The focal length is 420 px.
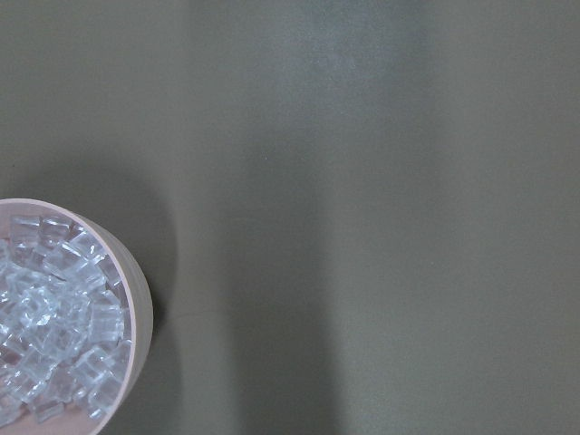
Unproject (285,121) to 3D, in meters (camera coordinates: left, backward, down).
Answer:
(0.006, -0.387, -0.087)

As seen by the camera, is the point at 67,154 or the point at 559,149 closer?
the point at 559,149

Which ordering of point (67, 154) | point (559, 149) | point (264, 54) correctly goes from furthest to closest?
point (67, 154), point (264, 54), point (559, 149)

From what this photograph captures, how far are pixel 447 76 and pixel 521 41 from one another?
0.068 m

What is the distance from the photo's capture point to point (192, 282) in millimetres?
394

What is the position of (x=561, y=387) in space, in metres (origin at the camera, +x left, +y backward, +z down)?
(-0.223, -0.344, 0.142)

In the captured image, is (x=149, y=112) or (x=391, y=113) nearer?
(x=391, y=113)

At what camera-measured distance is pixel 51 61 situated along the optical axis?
42.6 cm

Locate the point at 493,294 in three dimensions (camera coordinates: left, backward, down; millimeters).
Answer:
(-171, -355, 66)

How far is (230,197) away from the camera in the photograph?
15.44 inches

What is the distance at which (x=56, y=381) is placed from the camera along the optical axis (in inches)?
13.74

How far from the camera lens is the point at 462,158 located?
363mm

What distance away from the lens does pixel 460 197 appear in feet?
1.188

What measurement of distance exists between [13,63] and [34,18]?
0.052 m

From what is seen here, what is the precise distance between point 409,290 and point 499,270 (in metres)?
0.077

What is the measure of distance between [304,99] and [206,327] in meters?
0.230

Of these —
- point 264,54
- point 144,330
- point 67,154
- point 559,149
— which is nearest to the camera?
point 144,330

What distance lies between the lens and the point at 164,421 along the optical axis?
1.287 feet

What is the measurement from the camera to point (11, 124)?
430 mm

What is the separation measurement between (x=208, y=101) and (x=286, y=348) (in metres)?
0.241

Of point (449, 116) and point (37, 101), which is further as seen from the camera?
point (37, 101)

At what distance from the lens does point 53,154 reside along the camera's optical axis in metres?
0.421

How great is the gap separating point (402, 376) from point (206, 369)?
177mm
